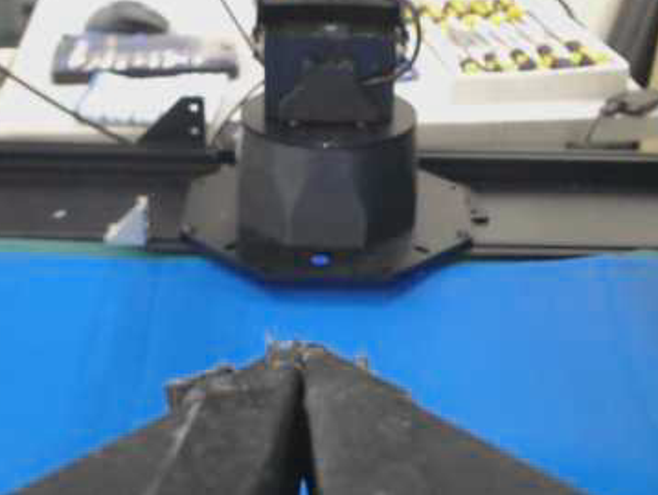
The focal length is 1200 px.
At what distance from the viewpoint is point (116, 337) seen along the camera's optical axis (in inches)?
29.13

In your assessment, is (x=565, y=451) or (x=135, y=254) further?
(x=135, y=254)

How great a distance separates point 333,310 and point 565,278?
0.172m

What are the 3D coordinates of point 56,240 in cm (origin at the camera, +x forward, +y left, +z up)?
(86.0, 19.6, 0.5)

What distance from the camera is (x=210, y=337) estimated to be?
74.5 centimetres

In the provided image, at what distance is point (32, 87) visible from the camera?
44.52 inches

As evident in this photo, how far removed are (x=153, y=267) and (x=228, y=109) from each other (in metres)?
0.341

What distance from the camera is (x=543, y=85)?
4.016ft

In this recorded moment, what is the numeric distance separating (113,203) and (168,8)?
0.576 metres

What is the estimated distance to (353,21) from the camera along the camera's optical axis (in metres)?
0.765

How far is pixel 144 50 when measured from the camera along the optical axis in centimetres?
128.2

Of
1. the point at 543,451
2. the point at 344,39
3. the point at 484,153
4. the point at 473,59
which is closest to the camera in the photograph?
the point at 543,451

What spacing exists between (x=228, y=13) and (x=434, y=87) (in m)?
0.277

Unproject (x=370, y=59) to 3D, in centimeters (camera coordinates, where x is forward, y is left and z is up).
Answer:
(77.7, -2.6, 12.0)

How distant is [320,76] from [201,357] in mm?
201

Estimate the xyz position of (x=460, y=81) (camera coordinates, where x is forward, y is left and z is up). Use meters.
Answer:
(1.193, -0.129, 0.163)

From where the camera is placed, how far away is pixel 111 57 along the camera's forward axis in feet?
4.132

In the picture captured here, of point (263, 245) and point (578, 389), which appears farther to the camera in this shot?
point (263, 245)

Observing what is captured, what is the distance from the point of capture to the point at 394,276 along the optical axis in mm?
804

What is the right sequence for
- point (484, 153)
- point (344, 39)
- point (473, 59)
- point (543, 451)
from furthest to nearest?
point (473, 59) > point (484, 153) > point (344, 39) > point (543, 451)

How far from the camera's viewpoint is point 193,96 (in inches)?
40.90

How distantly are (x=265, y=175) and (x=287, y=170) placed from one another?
0.021 metres
